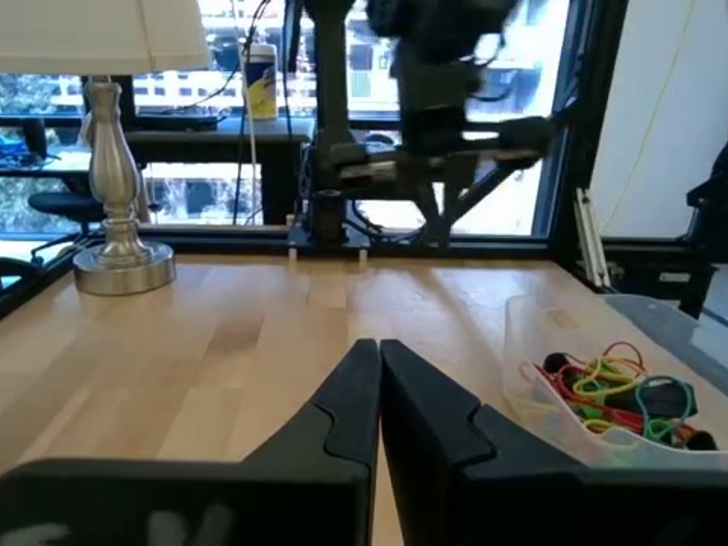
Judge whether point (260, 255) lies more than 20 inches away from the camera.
Yes
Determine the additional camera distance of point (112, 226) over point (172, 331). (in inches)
Approximately 3.9 inches
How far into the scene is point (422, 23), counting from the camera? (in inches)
Approximately 16.9 inches
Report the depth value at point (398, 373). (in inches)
Approximately 3.5 inches
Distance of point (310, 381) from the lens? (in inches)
Approximately 16.9 inches
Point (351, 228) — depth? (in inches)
Approximately 31.5 inches
